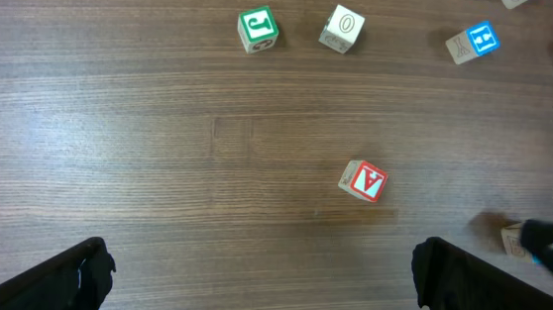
To line the gripper up with the pale wooden alphabet-cube tower at (x=342, y=30), it needs to move three inches right.
The estimated depth of the pale wooden alphabet-cube tower at (x=342, y=30) from the camera is twelve inches.
The Euclidean distance from the gripper fingertips to the pale wooden red-bordered cube at (x=364, y=178) is nine inches.
